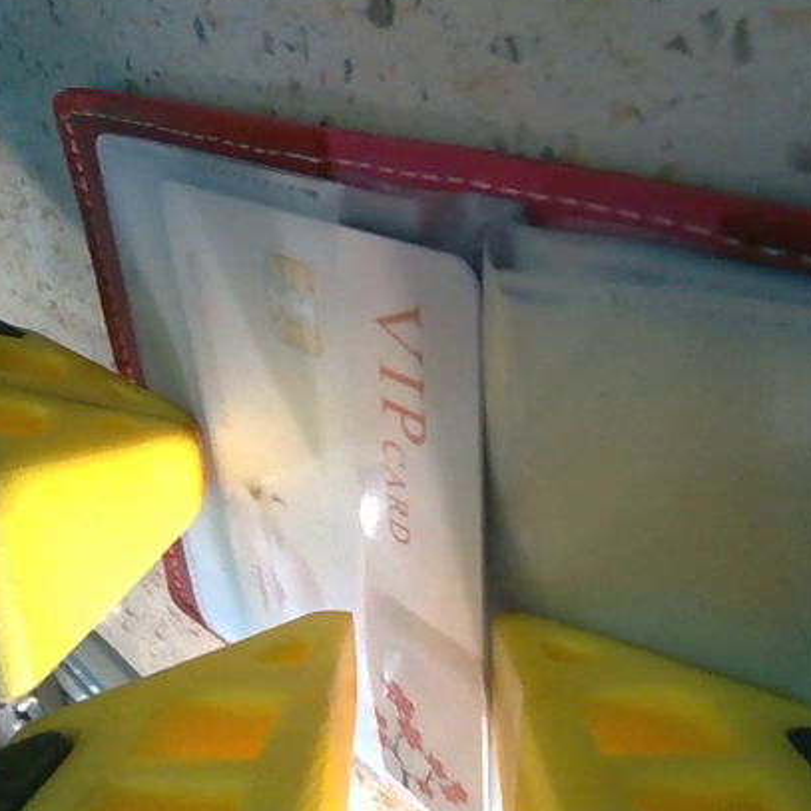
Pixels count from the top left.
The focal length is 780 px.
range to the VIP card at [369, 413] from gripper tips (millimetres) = 29
